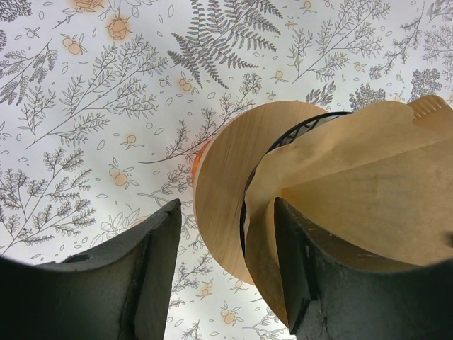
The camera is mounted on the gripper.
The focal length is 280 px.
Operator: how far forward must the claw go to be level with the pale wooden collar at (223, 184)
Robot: Approx. 1.8 centimetres.
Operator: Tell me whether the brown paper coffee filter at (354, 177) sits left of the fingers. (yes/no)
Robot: no
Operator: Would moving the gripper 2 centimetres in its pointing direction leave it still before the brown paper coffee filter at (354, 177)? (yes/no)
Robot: no
